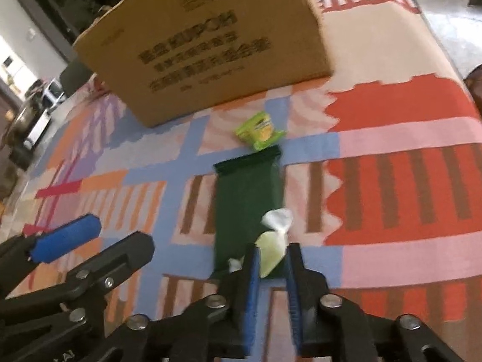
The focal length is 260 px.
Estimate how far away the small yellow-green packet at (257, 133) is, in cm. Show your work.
Real span: about 2.6 cm
Edge pixels: (247, 144), (271, 121)
Apparent span = sqrt((271 - 247)^2 + (144 - 121)^2) = 33 px
Distance = focal length * real span / apparent span = 260 * 2.6 / 33 = 20.5 cm
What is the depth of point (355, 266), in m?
0.132
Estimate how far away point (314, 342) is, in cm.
6.5
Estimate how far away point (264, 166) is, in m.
0.180
